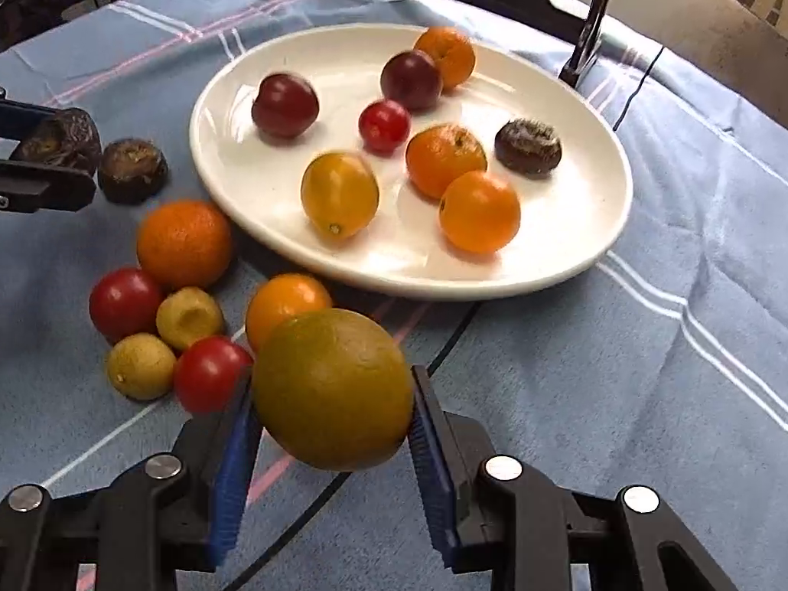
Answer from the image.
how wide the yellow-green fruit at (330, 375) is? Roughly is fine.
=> The yellow-green fruit at (330, 375): about 4 centimetres.
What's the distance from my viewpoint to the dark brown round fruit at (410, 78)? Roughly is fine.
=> The camera is 28 centimetres from the dark brown round fruit at (410, 78).
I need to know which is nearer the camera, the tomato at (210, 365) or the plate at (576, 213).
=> Closer: the tomato
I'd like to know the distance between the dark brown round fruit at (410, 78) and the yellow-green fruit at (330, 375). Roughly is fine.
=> Close to 24 centimetres.
